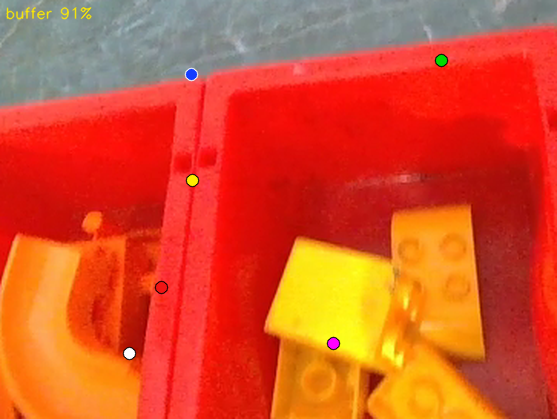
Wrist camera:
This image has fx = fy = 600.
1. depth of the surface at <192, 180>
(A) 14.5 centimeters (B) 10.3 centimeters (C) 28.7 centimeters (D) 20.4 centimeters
(D)
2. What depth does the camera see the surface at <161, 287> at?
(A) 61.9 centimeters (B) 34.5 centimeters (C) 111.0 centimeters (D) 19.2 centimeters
(D)
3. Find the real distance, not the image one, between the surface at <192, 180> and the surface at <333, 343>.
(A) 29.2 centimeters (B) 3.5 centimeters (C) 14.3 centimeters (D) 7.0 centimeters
(D)
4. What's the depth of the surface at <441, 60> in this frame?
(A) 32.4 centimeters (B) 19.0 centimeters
(B)
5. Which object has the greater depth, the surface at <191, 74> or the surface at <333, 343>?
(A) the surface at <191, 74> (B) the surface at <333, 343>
(A)
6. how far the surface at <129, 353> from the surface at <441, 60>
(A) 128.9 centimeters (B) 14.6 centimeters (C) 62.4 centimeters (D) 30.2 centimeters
(B)
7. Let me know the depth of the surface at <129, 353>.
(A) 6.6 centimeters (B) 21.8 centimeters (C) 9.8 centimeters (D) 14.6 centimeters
(B)
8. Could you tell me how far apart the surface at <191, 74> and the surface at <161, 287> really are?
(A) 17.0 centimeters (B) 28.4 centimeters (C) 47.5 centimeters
(A)
